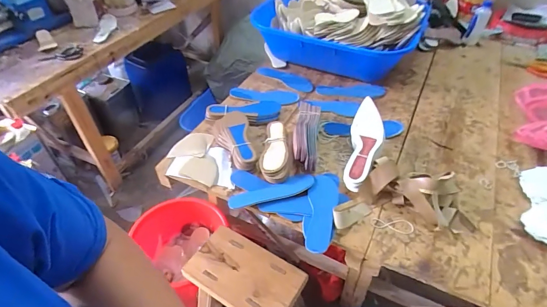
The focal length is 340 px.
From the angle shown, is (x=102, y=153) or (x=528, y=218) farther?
(x=102, y=153)

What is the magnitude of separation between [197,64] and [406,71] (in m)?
1.79

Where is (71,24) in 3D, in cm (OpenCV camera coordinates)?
(-96.5, -61.6, 161.8)

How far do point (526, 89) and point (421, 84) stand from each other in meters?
0.32

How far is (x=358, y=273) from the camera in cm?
121.0

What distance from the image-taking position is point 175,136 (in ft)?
6.64

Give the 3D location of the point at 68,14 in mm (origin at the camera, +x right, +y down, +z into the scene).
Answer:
(-1000, -680, 1651)

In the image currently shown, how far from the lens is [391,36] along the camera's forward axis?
4.043 feet

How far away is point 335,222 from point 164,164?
50.6 centimetres

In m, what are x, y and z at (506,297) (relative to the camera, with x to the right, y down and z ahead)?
(0.470, 0.291, 0.683)

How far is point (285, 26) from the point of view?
1311mm

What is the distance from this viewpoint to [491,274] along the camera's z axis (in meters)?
0.72

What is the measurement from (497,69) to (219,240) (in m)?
1.24

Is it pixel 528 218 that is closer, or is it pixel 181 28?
pixel 528 218

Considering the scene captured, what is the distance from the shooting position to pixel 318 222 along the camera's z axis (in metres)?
0.81

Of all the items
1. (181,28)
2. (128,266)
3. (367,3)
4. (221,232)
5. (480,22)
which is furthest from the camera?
(181,28)

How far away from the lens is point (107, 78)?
2.12 m

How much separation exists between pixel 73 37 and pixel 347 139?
53.12 inches

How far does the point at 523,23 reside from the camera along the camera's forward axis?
1.60m

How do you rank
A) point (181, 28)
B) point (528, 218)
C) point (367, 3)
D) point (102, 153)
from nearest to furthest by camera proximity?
1. point (528, 218)
2. point (367, 3)
3. point (102, 153)
4. point (181, 28)

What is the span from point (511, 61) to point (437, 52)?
27.6 cm

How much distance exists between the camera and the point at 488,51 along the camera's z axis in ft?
4.74

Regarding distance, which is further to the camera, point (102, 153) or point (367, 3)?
point (102, 153)
